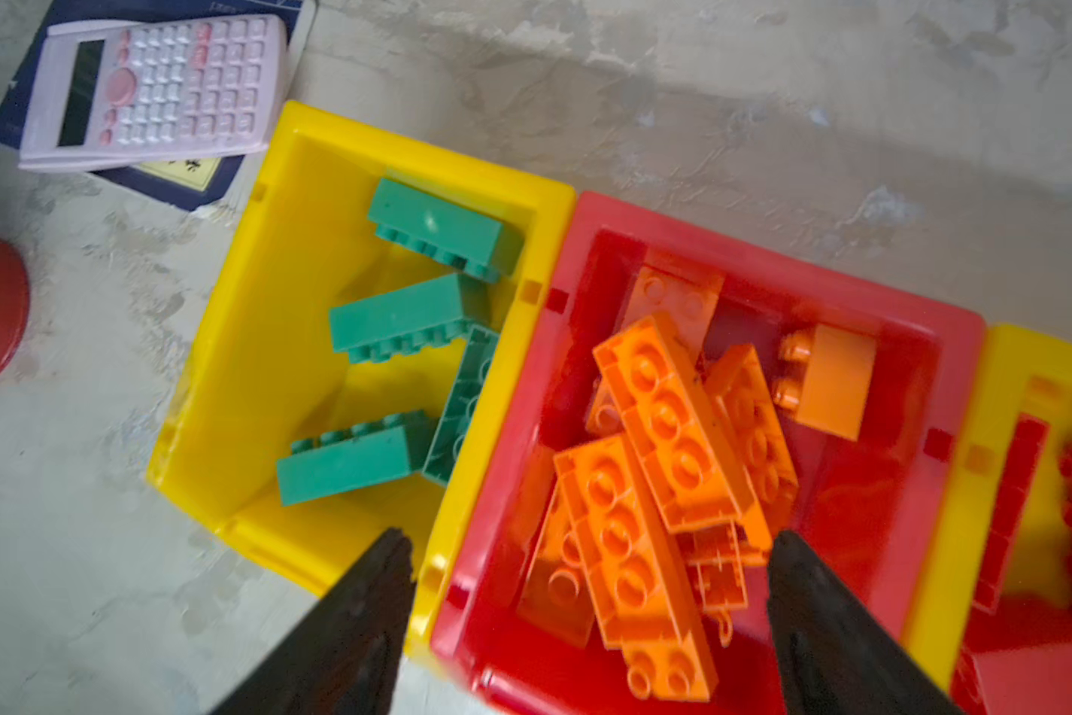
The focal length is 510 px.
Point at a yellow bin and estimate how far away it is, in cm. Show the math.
Position in the image: (268, 389)
Edges: (286, 576), (421, 143)
Span in the image = √((421 - 286)² + (576 - 143)²) = 454 px
True span ≈ 17.4 cm
Distance from the camera = focal length · true span / span in the image = 510 · 17.4 / 454 = 19.5 cm
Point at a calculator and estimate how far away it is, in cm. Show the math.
Position in the image: (138, 91)
Edges: (150, 23), (154, 159)
Span in the image = √((154 - 150)² + (159 - 23)²) = 136 px
True span ≈ 7.5 cm
Distance from the camera = focal length · true span / span in the image = 510 · 7.5 / 136 = 28.1 cm
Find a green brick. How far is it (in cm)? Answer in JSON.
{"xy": [469, 241], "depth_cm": 21.8}
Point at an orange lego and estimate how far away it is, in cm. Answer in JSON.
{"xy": [680, 439], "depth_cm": 16.9}
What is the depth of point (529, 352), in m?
0.160
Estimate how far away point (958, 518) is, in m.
0.130
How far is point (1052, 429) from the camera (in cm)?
18.0
